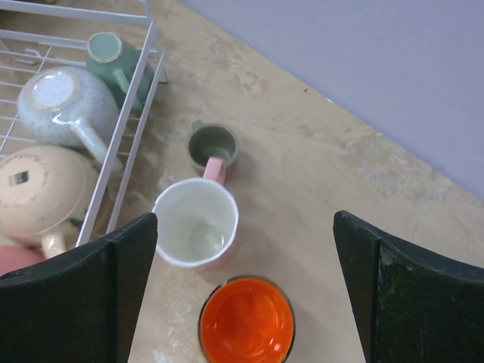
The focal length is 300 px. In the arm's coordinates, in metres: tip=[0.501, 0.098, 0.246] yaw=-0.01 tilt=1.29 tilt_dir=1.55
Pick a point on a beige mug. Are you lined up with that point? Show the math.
Beige mug: at (48, 181)
Where the gripper would land if lowered vertically: (244, 272)
Error right in the picture ≈ -0.173 m
Error up in the picture ≈ 0.061 m
Picture right, in the arm's axes = (cos(yaw), sin(yaw)) = (cos(-0.01), sin(-0.01)) = (1.000, -0.010)
Picture up, in the arm's axes = (-sin(yaw), cos(yaw)) = (0.010, 1.000)
Move = error right × picture right + error up × picture up = -0.173 × (1.000, -0.010) + 0.061 × (0.010, 1.000) = (-0.172, 0.063) m
Goal = tip + move = (0.501, 0.098) + (-0.172, 0.063) = (0.329, 0.161) m
Length of the move = √((-0.172)² + 0.063²) = 0.183 m
Lined up (within 0.02 m)? 0.183 ≥ 0.02, so no
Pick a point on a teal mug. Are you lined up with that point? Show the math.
Teal mug: at (111, 58)
Where the gripper would land if lowered vertically: (244, 272)
Error right in the picture ≈ -0.157 m
Error up in the picture ≈ 0.231 m
Picture right, in the arm's axes = (cos(yaw), sin(yaw)) = (cos(-0.01), sin(-0.01)) = (1.000, -0.010)
Picture up, in the arm's axes = (-sin(yaw), cos(yaw)) = (0.010, 1.000)
Move = error right × picture right + error up × picture up = -0.157 × (1.000, -0.010) + 0.231 × (0.010, 1.000) = (-0.155, 0.233) m
Goal = tip + move = (0.501, 0.098) + (-0.155, 0.233) = (0.346, 0.331) m
Length of the move = √((-0.155)² + 0.233²) = 0.280 m
Lined up (within 0.02 m)? 0.280 ≥ 0.02, so no
